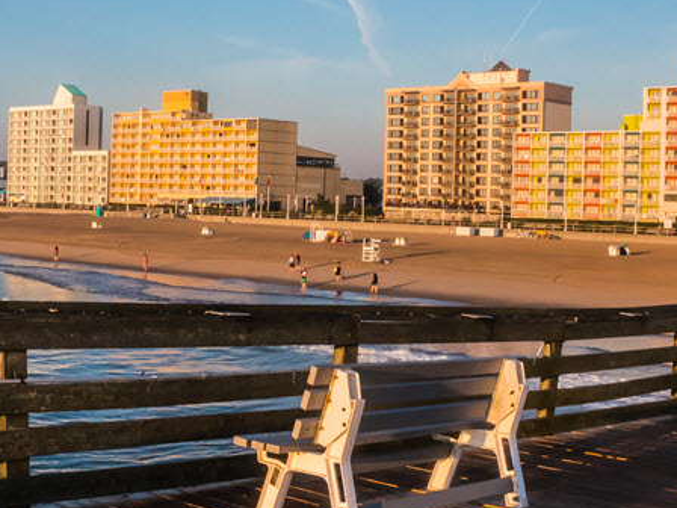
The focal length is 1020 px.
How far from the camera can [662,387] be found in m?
9.35

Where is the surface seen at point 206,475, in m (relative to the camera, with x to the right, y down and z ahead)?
(-0.77, 1.28, 5.85)

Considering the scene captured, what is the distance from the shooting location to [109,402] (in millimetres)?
5065

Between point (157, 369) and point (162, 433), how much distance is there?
12.5m

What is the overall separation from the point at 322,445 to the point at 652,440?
4.36 m

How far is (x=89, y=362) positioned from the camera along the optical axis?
18421 mm

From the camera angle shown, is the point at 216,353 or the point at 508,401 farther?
the point at 216,353

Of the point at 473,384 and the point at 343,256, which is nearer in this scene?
the point at 473,384

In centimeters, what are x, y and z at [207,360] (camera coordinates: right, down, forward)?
(-241, 196, 1862)

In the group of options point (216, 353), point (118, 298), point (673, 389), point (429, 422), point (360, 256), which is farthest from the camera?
point (360, 256)

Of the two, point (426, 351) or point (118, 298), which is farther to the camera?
point (118, 298)

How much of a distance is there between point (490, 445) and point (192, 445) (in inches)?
240

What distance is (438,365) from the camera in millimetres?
5196

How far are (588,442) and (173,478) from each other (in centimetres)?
366

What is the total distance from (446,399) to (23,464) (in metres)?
2.17

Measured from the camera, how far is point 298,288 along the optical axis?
1791 inches

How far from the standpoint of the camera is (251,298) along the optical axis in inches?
1566

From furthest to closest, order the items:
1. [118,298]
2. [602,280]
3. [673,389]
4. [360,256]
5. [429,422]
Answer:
[360,256]
[602,280]
[118,298]
[673,389]
[429,422]

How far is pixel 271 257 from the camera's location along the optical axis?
64.4 meters

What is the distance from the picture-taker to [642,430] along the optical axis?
8.81m

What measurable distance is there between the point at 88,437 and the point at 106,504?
1.58 ft

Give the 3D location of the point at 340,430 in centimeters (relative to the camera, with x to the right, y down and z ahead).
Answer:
(1, 81, 472)

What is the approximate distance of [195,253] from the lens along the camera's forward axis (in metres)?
68.2
